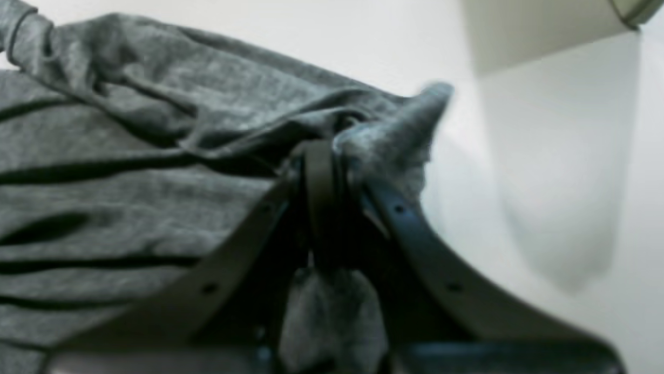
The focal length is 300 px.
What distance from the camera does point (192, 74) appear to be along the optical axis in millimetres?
184

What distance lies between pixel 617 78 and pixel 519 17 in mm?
91

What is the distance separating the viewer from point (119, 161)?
16.4 cm

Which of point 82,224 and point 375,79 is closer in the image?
point 82,224

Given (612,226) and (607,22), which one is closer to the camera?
(612,226)

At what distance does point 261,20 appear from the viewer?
21.8 centimetres

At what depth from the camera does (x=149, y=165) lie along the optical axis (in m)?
0.168

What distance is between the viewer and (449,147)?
0.195 metres

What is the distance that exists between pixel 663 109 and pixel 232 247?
0.333 meters

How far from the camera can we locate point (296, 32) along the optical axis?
21.7 centimetres

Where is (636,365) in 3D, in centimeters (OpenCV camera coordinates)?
(16.9, 9.9, 15.8)

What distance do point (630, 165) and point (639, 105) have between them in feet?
0.196

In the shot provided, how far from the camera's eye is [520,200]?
186 mm

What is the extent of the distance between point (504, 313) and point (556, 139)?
0.209m

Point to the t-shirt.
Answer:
(123, 154)

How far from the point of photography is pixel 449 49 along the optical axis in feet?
0.736

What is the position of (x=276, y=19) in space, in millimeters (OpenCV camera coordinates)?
(-41, -125, 219)
